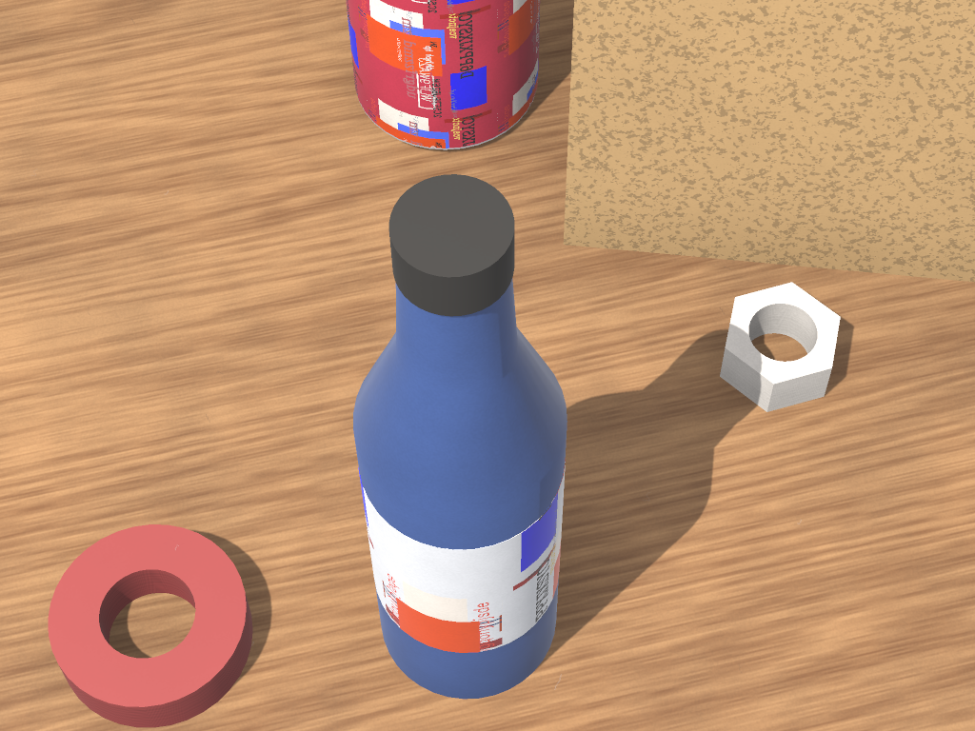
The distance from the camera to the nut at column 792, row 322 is 0.70 m.
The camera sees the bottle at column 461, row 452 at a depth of 0.50 m.
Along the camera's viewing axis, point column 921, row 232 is 0.70 m out.
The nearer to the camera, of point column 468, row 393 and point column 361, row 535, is point column 468, row 393.
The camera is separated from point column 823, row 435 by 0.69 m.
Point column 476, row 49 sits 0.70 m from the camera.
